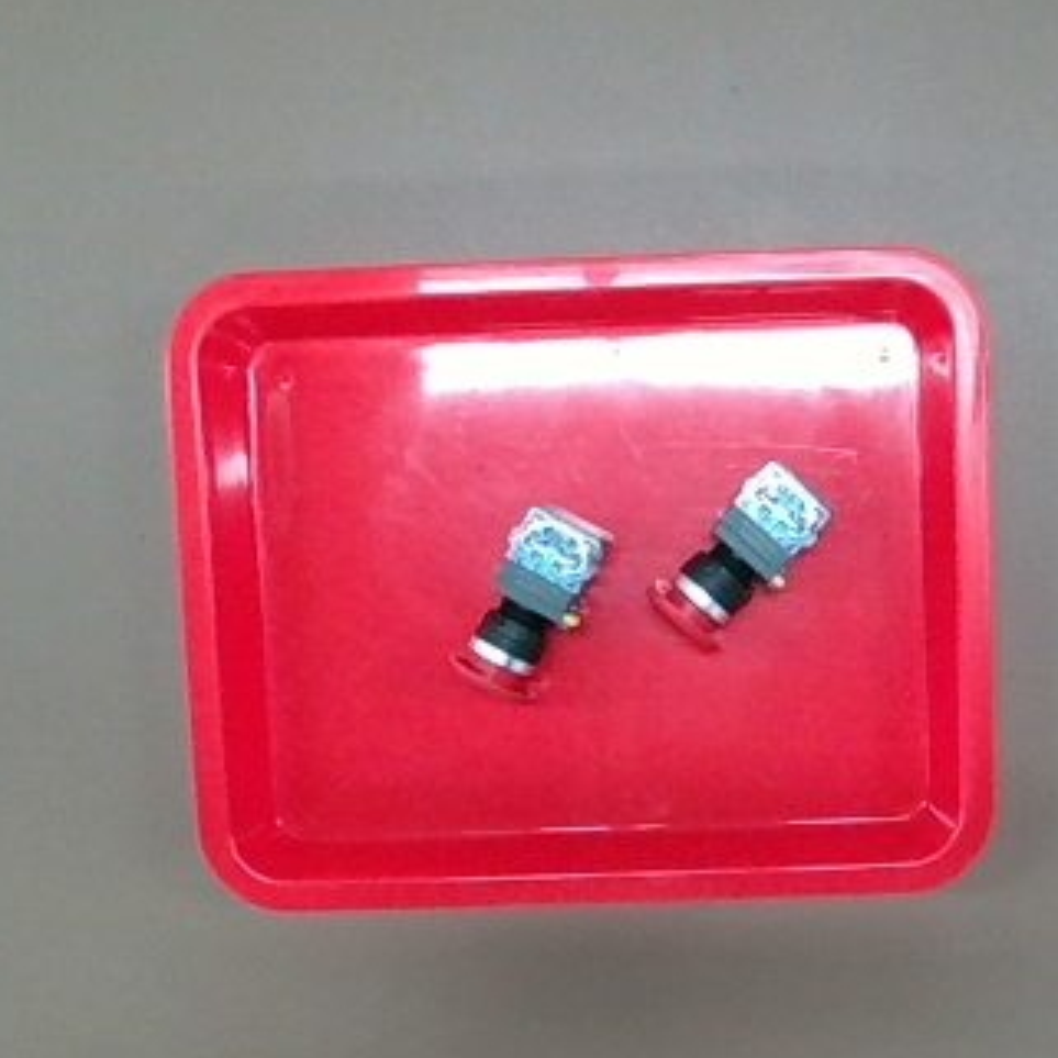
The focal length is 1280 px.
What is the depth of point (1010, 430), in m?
0.543
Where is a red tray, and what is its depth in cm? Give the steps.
Location: (374, 416)
Opposite edges: (185, 593), (989, 566)
Size in the image = √((989 - 185)² + (593 - 566)²) = 804 px
True size ≈ 33.0 cm
Distance from the camera = focal length × true size / size in the image = 1280 × 33.0 / 804 = 52.5 cm
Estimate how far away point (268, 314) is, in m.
0.521
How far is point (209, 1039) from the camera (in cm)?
57.0
